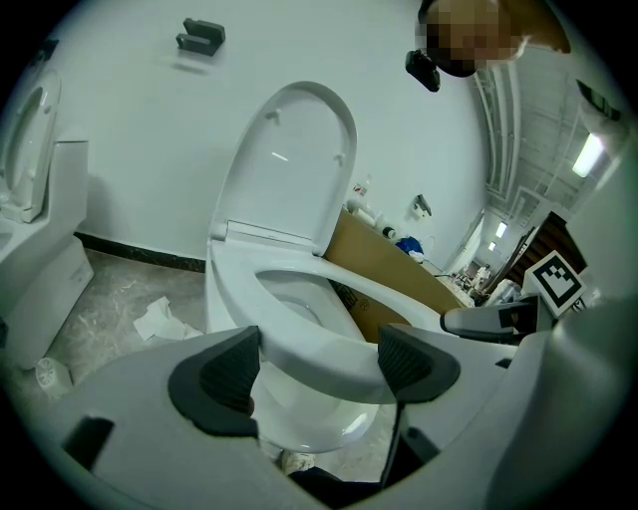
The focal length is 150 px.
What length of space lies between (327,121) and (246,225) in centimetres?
42.0

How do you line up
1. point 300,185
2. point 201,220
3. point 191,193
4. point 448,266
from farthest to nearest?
point 448,266 > point 201,220 > point 191,193 > point 300,185

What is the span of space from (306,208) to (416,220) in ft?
4.212

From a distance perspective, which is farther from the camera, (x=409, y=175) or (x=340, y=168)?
(x=409, y=175)

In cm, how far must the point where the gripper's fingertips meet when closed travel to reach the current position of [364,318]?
35.5

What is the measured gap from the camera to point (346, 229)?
54.2cm

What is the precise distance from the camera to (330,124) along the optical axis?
1.326ft

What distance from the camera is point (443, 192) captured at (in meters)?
1.267

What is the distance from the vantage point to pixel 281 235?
0.477 m

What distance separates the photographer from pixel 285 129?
0.351m

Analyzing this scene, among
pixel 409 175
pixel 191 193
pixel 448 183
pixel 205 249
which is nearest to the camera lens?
pixel 191 193

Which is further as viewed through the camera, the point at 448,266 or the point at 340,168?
the point at 448,266

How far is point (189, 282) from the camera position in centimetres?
65.7

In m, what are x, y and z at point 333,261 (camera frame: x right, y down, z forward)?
(0.056, 0.031, 0.559)

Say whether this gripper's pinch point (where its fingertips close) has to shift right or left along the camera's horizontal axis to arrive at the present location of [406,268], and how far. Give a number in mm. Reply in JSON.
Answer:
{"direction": "right", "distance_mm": 218}

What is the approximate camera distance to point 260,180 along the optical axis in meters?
0.384

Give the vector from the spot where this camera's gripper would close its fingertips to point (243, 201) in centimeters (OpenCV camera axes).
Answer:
(-21.5, -19.7, 27.4)

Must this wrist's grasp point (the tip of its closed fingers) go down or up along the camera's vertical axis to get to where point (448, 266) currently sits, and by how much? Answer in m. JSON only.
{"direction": "down", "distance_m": 0.275}

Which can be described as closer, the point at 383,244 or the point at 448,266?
the point at 383,244

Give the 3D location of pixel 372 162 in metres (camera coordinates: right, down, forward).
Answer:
(0.317, -0.534, 0.786)

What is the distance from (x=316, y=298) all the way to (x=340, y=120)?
607 millimetres

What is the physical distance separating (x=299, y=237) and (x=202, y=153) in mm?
527

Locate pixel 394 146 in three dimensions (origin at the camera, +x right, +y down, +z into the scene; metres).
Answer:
(0.474, -0.667, 0.773)

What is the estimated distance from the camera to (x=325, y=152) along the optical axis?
446 mm

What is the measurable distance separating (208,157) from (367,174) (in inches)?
28.71

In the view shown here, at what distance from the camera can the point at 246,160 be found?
0.337 metres

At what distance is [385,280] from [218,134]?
790 mm
